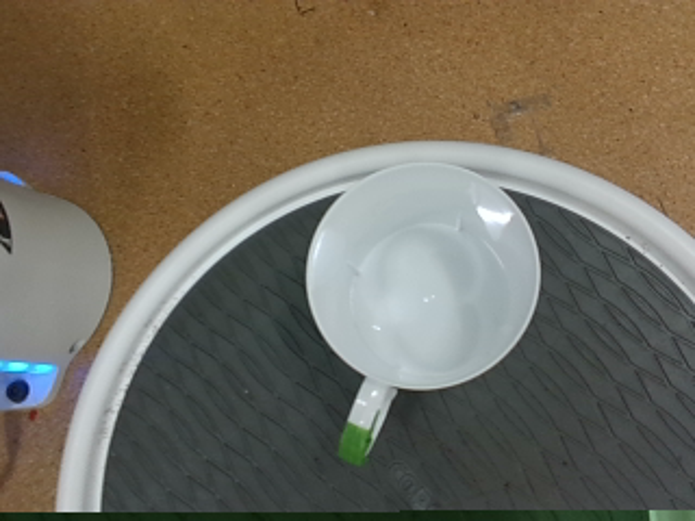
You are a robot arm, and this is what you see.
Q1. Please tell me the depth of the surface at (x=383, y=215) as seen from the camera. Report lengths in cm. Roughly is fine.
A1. roughly 26 centimeters

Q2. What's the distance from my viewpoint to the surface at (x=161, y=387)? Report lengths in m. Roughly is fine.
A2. roughly 0.29 meters

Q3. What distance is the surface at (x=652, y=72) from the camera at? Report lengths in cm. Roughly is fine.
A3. roughly 48 centimeters

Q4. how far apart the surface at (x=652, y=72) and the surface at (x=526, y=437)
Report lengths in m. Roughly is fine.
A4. roughly 0.32 meters

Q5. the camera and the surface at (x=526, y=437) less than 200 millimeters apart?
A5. no

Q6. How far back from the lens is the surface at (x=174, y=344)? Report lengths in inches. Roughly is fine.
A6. roughly 12 inches

